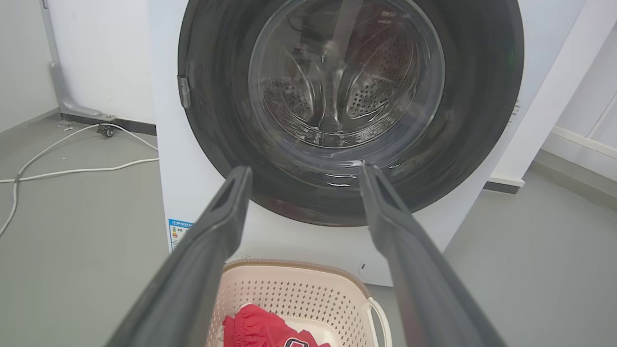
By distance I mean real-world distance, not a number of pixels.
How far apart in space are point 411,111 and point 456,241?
63.1 centimetres

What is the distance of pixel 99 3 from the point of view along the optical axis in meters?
0.87

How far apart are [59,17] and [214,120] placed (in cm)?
98.9

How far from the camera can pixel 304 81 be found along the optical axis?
0.46 metres

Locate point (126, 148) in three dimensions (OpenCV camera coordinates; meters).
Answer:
(-0.697, -0.094, 1.038)

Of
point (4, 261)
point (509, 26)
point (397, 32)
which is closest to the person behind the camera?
point (509, 26)

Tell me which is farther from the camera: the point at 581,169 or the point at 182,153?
the point at 581,169

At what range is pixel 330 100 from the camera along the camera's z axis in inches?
18.88

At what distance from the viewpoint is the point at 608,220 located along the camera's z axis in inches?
45.76

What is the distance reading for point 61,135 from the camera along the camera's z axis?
1032mm

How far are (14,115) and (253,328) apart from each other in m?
1.09

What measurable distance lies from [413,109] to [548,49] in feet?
0.68

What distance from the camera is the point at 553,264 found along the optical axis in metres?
0.89

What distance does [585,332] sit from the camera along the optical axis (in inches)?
27.17

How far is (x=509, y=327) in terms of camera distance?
67.8cm

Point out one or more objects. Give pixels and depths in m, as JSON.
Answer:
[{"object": "basket", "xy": [291, 293], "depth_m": 0.577}, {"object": "catch", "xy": [183, 91], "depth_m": 0.398}]

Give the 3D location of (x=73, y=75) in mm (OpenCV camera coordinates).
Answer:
(-911, -377, 1015)
